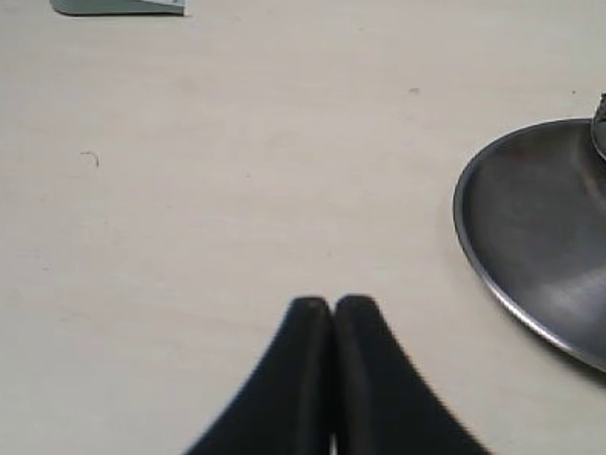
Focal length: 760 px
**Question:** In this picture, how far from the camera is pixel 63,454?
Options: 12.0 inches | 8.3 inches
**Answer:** 12.0 inches

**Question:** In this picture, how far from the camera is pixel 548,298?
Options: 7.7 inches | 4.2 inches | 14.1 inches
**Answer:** 14.1 inches

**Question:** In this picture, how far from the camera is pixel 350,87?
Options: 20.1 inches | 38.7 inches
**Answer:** 20.1 inches

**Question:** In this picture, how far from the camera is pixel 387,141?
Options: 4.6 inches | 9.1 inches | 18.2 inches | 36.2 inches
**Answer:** 18.2 inches

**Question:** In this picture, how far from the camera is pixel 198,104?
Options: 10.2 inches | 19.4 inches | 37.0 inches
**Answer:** 19.4 inches

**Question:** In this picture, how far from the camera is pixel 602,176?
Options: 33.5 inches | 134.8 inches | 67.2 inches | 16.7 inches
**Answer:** 16.7 inches

